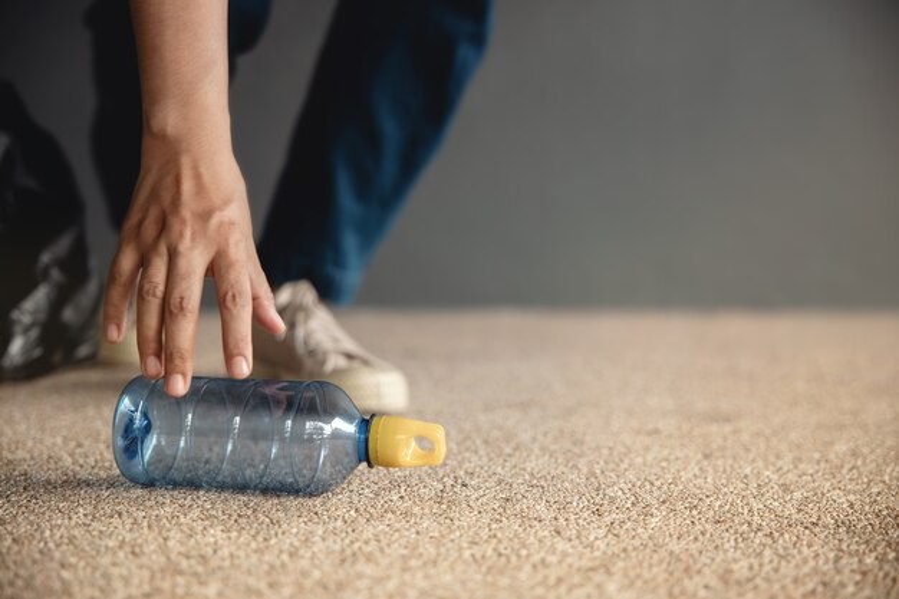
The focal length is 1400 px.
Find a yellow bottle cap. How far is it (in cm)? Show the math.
Pixel: (405, 443)
Opposite edges: (368, 440), (445, 446)
Apparent span = √((445 - 368)² + (446 - 440)²) = 77 px
Physical span ≈ 4.6 cm
Depth = focal length · physical span / apparent span = 1400 · 4.6 / 77 = 83.6 cm
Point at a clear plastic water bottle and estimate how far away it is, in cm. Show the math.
Pixel: (259, 437)
Opposite edges: (112, 431), (443, 443)
Apparent span = √((443 - 112)² + (443 - 431)²) = 331 px
Physical span ≈ 20.9 cm
Depth = focal length · physical span / apparent span = 1400 · 20.9 / 331 = 88.4 cm
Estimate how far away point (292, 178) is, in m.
1.27
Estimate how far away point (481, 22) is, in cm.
123.7
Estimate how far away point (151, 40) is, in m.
0.88
